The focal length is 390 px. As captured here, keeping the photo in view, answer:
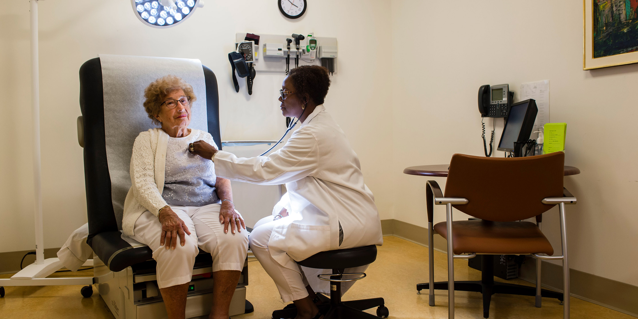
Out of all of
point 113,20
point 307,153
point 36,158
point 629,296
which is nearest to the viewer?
point 307,153

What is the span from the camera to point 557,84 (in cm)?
218

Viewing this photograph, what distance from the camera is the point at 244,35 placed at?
306 cm

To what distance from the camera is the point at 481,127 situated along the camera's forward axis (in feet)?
8.79

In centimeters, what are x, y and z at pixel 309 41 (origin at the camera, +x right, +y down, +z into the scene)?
(-8, -97, 319)

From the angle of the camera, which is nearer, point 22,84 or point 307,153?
point 307,153

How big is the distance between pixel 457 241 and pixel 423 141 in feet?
5.51

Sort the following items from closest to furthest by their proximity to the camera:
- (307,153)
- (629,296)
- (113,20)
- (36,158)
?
(307,153), (629,296), (36,158), (113,20)

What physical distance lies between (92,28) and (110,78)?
1089mm

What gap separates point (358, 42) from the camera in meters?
3.43

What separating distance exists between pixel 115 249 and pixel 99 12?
6.48 ft

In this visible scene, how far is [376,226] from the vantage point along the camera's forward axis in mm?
1608

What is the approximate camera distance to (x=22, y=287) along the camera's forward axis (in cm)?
238

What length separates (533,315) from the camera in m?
1.91

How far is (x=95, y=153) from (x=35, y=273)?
0.95 metres

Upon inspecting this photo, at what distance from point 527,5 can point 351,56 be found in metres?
1.46

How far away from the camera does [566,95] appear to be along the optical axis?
2.13 metres

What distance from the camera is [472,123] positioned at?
2746mm

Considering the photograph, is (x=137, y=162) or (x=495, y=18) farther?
(x=495, y=18)

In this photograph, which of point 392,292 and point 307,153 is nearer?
point 307,153

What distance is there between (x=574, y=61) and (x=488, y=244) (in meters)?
1.22

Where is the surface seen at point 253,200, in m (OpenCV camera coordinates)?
(-0.51, 0.31, 2.98)

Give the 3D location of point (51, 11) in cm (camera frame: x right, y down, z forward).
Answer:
(-182, -100, 263)
